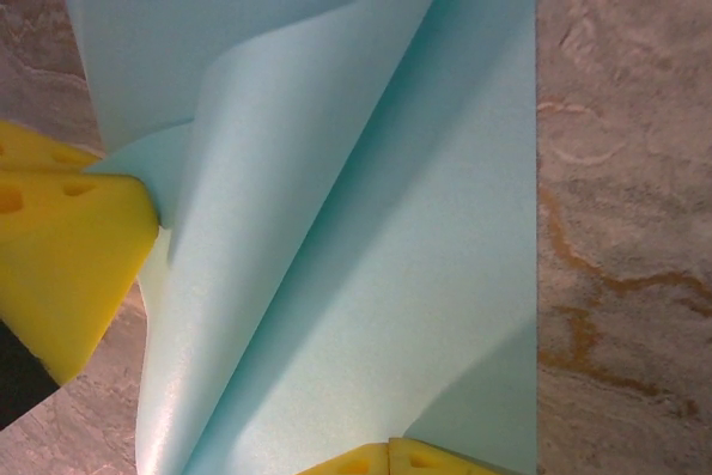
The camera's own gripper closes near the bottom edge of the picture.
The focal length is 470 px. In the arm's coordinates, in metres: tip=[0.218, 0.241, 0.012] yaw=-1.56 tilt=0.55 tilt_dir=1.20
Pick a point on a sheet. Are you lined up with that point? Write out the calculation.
Sheet: at (395, 239)
Where the gripper would land: (393, 460)
Error right in the picture ≈ 0.001 m
Error up in the picture ≈ 0.045 m
Picture right, in the arm's axes = (cos(yaw), sin(yaw)) = (cos(-1.56), sin(-1.56)) = (0.011, -1.000)
Picture up, in the arm's axes = (-sin(yaw), cos(yaw)) = (1.000, 0.011)
Move = error right × picture right + error up × picture up = 0.001 × (0.011, -1.000) + 0.045 × (1.000, 0.011) = (0.045, -0.001) m
New position = tip + move = (0.218, 0.241) + (0.045, -0.001) = (0.263, 0.240) m
Length of the move = √(0.045² + (-0.001)²) = 0.045 m
Lined up (within 0.02 m)? 0.045 ≥ 0.02, so no
